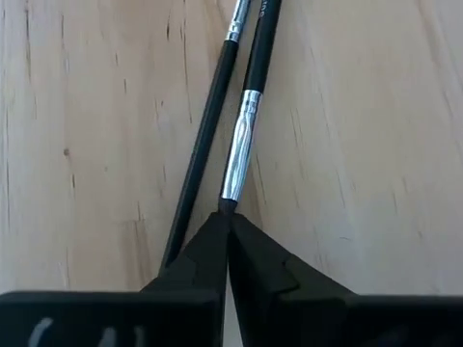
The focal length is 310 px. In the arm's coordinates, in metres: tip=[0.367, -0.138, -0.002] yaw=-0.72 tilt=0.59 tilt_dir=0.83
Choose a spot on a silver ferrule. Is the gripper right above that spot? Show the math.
Silver ferrule: pixel (233, 182)
Going straight down, the gripper lands at: (231, 230)
Gap right in the image: about -0.001 m
Gap up in the image: about 0.013 m
Image right, in the arm's axes = (cos(yaw), sin(yaw)) = (cos(-0.72), sin(-0.72)) = (0.752, -0.659)
Image up, in the arm's axes = (-sin(yaw), cos(yaw)) = (0.659, 0.752)
Move = gap right * image right + gap up * image up = -0.001 * (0.752, -0.659) + 0.013 * (0.659, 0.752) = (0.008, 0.010) m
Goal = tip + move = (0.367, -0.138) + (0.008, 0.010) = (0.375, -0.128) m
Distance to move = sqrt(0.008^2 + 0.010^2) = 0.013 m
Lined up (within 0.02 m)? 0.013 < 0.02, so yes
